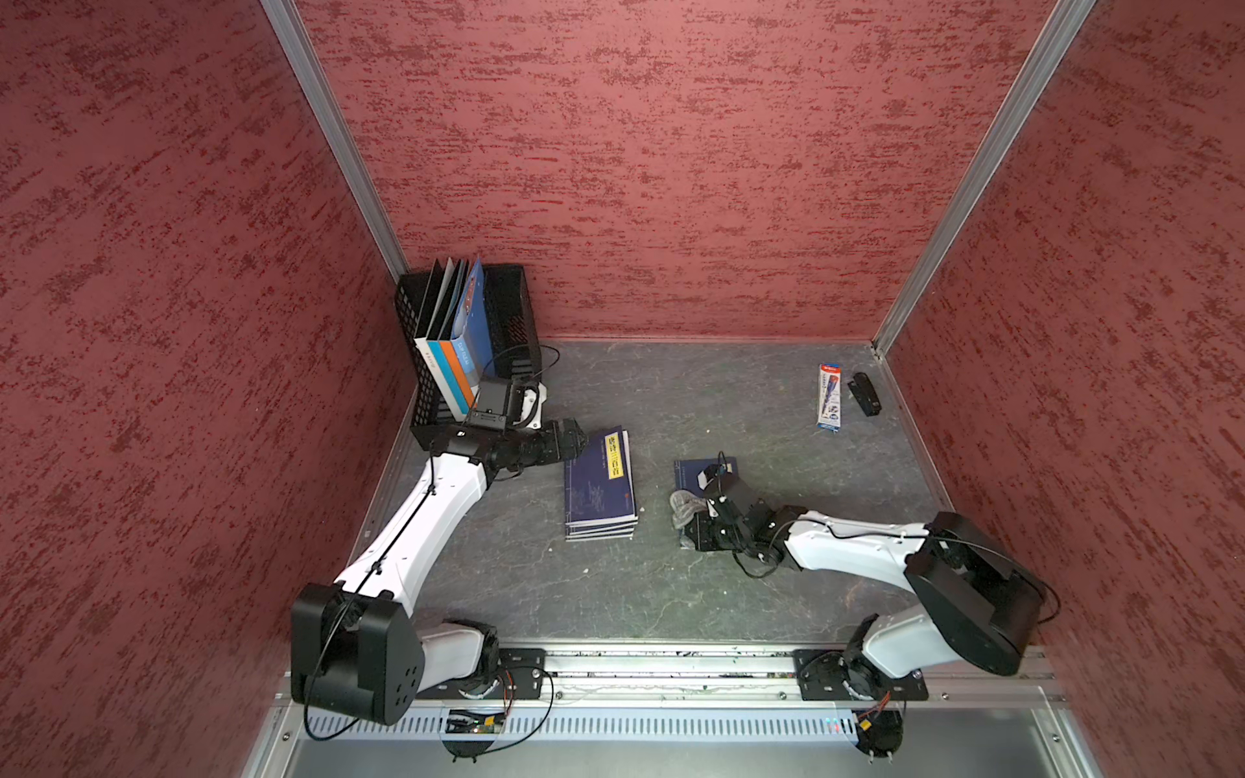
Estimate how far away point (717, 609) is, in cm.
82.6
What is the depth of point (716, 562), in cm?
87.8
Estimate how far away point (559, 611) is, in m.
0.820
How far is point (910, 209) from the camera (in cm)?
98.1
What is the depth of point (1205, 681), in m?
0.560
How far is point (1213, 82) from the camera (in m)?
0.553
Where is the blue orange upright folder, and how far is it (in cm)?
(473, 334), 83.6 cm
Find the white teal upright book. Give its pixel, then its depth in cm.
(428, 340), 80.5 cm
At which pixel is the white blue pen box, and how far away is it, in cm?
(829, 373), 115.5 cm
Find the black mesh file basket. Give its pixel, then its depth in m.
(518, 340), 1.158 m
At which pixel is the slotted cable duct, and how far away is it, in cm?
(690, 724), 71.8 cm
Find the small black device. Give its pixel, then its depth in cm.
(860, 387), 109.7 cm
